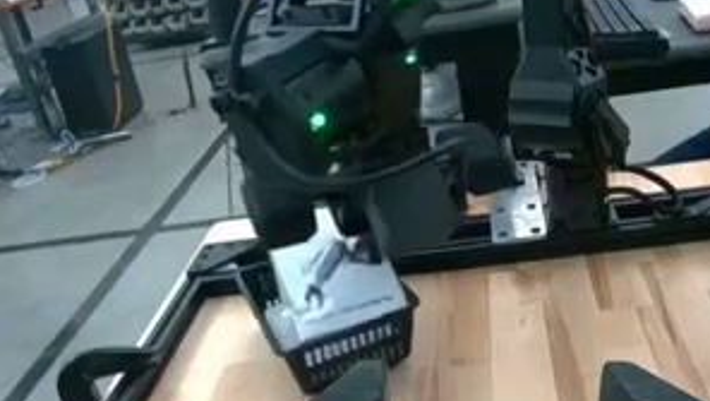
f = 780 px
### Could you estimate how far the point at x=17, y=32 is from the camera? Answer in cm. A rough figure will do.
360 centimeters.

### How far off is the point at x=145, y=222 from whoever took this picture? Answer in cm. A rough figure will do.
285 centimeters.

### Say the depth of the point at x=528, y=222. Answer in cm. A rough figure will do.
66 centimeters.

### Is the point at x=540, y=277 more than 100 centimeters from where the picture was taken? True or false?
False.

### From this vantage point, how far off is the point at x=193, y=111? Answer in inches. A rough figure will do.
156 inches.

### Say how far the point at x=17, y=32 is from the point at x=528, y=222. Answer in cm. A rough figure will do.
343 centimeters.

